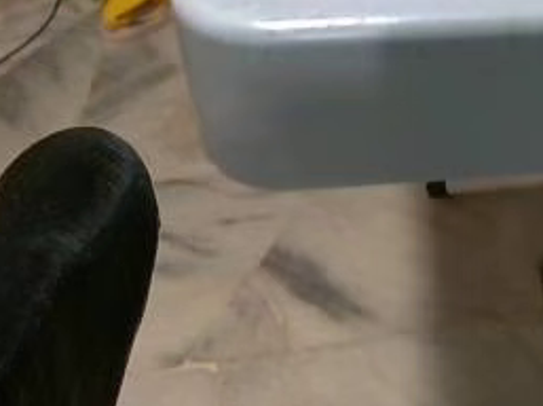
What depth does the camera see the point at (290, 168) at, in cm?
That's 18.9 cm.
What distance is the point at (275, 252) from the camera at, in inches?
Roughly 42.8 in.
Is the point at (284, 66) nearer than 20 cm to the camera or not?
yep
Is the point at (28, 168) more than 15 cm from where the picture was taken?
nope
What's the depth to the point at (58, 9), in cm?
It's about 153.0 cm away.
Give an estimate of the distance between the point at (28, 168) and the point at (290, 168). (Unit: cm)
approx 10.3 cm
